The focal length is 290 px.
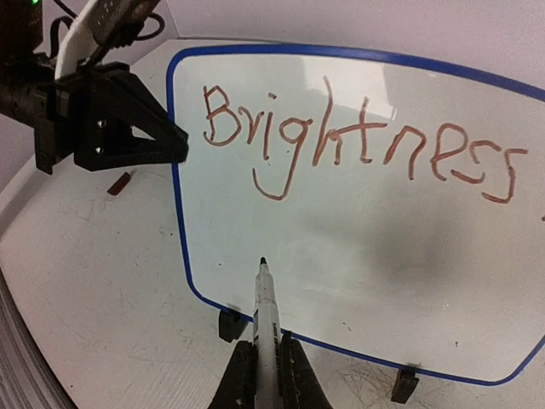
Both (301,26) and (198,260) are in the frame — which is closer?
(198,260)

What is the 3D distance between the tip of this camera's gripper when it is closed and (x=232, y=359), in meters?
0.02

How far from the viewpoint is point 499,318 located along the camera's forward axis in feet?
0.46

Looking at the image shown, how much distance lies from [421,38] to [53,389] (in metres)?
0.78

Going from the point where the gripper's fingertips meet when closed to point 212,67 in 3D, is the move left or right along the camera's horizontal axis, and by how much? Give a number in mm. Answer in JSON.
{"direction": "left", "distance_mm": 34}

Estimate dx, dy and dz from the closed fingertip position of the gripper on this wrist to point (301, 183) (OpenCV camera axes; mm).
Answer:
(18, -63, 74)

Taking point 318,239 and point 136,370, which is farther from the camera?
point 136,370

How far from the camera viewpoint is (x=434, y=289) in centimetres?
15.5

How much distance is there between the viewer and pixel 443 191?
133mm

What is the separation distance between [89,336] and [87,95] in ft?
0.88

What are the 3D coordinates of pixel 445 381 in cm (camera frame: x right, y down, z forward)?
(15.8, 15.5, 19.2)

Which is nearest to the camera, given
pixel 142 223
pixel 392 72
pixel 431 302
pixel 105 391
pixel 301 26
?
pixel 392 72

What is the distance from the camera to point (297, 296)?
0.21 m

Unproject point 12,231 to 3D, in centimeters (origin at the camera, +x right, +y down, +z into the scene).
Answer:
(-48.2, 5.1, 41.2)

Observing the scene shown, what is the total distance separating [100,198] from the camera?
1.325ft

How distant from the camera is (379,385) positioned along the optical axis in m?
0.21

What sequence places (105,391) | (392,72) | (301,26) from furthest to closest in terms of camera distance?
(301,26), (105,391), (392,72)

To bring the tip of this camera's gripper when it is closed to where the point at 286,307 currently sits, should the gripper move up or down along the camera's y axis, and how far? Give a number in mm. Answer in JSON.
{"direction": "down", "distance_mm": 27}

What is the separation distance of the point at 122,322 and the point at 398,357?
0.28 metres

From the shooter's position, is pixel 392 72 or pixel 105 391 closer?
pixel 392 72

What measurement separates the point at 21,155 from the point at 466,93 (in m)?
0.80

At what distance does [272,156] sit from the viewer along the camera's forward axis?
0.17 m

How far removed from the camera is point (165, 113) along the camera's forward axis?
0.641 ft

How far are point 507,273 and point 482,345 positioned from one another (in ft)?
0.21

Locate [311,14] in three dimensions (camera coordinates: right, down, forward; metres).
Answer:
(0.096, -0.403, 0.528)

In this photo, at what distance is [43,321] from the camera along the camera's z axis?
0.30 m

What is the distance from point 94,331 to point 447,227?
1.166 ft
